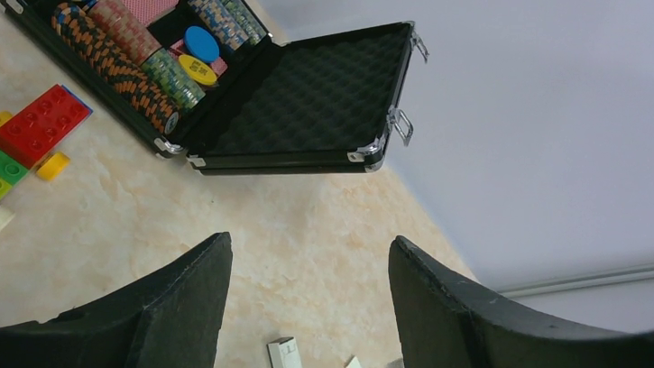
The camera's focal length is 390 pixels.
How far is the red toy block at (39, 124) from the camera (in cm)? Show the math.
Real size ≈ 6.5 cm
Edges: (9, 154), (71, 95)
Size in the image = sqrt((71 - 9)^2 + (154 - 95)^2) = 86 px
Depth = focal length * real size / size in the image = 390 * 6.5 / 86 = 29.5 cm
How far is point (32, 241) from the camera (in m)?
0.318
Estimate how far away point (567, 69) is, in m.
0.630
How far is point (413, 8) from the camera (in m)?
0.631
